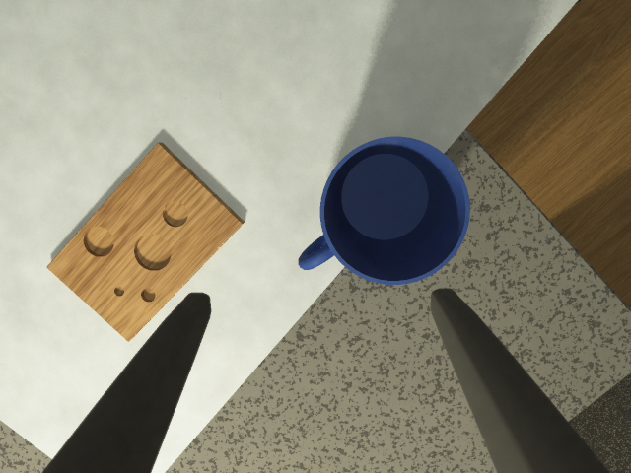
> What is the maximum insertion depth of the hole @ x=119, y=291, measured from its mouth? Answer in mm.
4 millimetres
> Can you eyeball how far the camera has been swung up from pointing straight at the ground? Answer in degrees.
11 degrees
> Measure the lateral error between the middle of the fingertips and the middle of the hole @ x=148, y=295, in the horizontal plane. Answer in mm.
187 millimetres
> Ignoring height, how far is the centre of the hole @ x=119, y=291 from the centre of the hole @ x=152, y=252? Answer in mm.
47 millimetres
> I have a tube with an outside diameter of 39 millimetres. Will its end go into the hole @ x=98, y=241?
no
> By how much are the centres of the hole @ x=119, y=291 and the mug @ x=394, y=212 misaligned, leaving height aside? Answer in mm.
244 millimetres
